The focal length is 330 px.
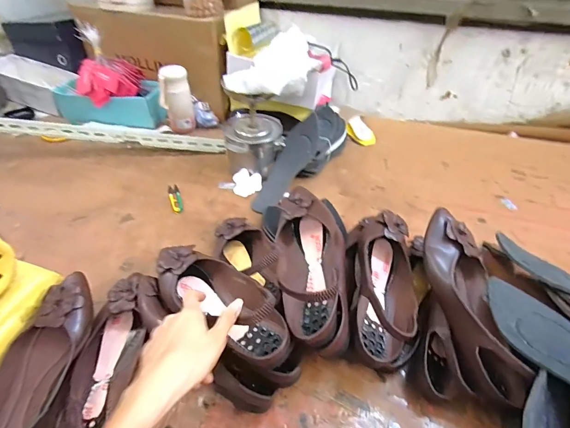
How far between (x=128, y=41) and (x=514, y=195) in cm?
116.0

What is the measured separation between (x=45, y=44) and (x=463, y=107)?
1.29 metres

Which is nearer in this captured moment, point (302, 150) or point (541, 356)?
point (541, 356)

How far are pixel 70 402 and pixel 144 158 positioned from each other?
0.59 metres

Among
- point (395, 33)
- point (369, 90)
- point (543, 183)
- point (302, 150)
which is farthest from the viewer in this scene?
point (369, 90)

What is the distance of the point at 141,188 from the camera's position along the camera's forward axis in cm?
78.0

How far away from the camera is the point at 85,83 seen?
0.89 metres

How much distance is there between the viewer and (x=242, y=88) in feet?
2.19

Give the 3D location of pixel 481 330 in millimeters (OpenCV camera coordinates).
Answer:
(246, 146, 407)

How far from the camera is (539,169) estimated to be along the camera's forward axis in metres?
0.87

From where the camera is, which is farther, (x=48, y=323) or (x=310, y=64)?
(x=310, y=64)

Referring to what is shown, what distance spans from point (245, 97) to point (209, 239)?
1.017 ft

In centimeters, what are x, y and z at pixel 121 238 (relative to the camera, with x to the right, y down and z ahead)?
(-33.0, 5.0, 65.7)

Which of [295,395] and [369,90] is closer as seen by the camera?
[295,395]

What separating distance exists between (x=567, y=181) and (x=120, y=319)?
3.490ft

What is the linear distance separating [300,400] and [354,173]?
1.826 feet

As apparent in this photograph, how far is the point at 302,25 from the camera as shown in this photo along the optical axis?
39.22 inches

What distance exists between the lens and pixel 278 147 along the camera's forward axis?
2.447ft

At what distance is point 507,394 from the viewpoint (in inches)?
16.29

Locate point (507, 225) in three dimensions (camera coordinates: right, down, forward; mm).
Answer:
(481, 25, 702)

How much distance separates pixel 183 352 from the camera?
1.035ft

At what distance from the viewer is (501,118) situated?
100.2cm

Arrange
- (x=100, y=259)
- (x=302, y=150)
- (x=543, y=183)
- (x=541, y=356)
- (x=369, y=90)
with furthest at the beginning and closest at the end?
(x=369, y=90) → (x=543, y=183) → (x=302, y=150) → (x=100, y=259) → (x=541, y=356)
